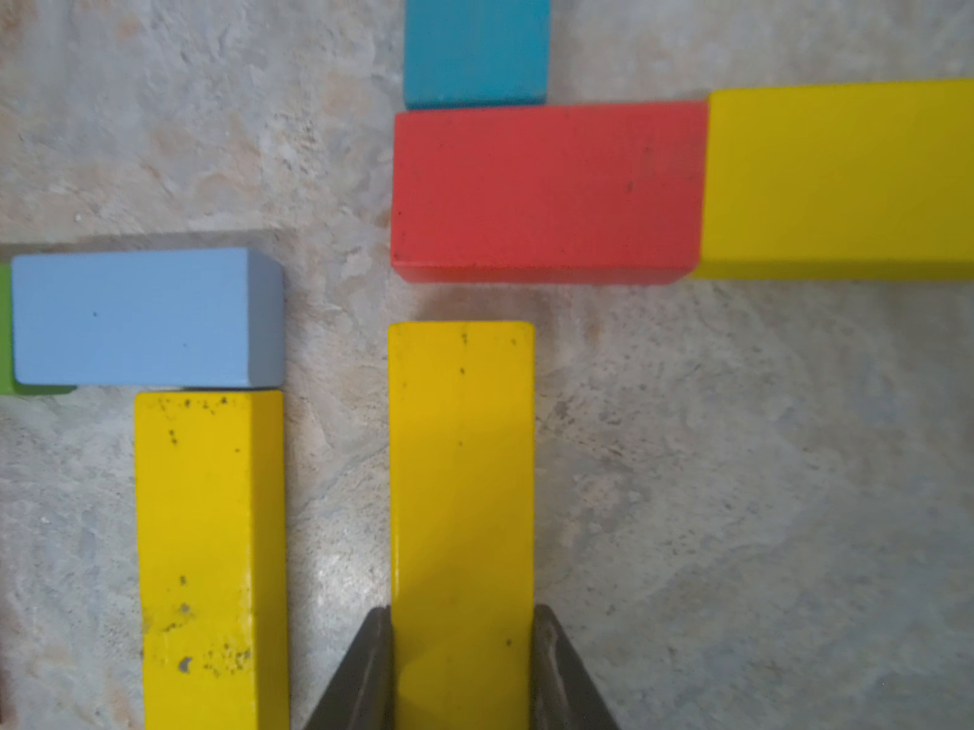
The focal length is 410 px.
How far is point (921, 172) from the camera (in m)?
0.074
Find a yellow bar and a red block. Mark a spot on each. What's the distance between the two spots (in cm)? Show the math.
Yellow bar: at (432, 404), depth: about 8.2 cm
Red block: at (538, 194), depth: about 8.2 cm
Difference in the image plane: about 4.4 cm
Depth difference = 8.2 - 8.2 = 0.0 cm
Total distance = sqrt(difference in the image plane^2 + depth difference^2) = sqrt(4.4^2 + 0.0^2) = 4.4 cm
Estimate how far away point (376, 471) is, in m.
0.103
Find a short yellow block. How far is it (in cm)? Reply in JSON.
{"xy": [901, 179], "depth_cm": 7.5}
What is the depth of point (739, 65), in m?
0.090
